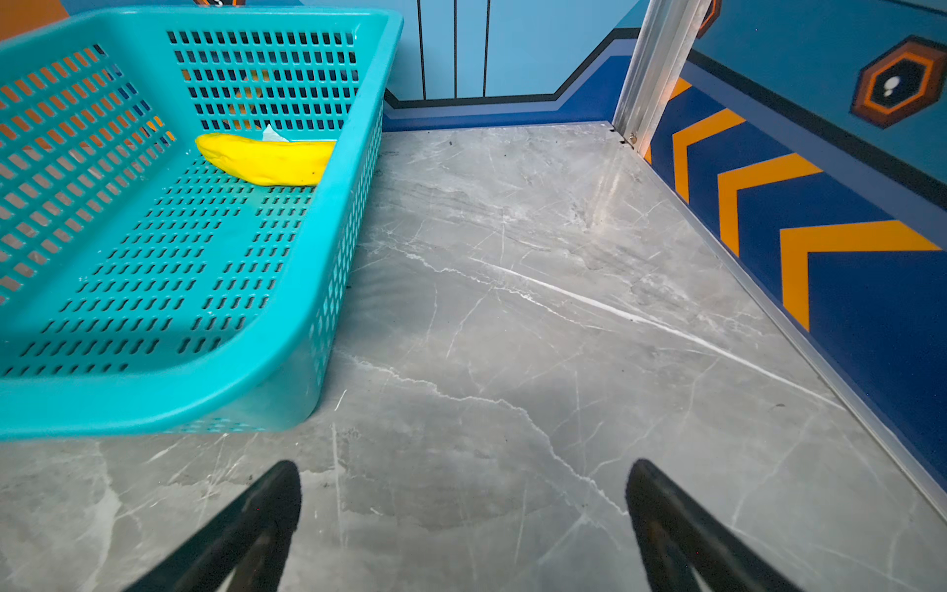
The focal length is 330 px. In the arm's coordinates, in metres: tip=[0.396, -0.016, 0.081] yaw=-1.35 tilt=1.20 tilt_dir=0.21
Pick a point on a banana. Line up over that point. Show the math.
Banana: at (264, 163)
Where the gripper would land: (457, 523)
Gap right in the image ≈ -0.161 m
Gap up in the image ≈ 0.236 m
Image right, in the arm's axes = (cos(yaw), sin(yaw)) = (cos(-1.35), sin(-1.35)) = (0.219, -0.976)
Image up, in the arm's axes = (-sin(yaw), cos(yaw)) = (0.976, 0.219)
Move = gap right × image right + gap up × image up = -0.161 × (0.219, -0.976) + 0.236 × (0.976, 0.219) = (0.195, 0.209) m
Goal = tip + move = (0.396, -0.016) + (0.195, 0.209) = (0.591, 0.193) m
Length of the move = √(0.195² + 0.209²) = 0.286 m
Lined up before moving (within 0.02 m)? 0.286 ≥ 0.02, so no
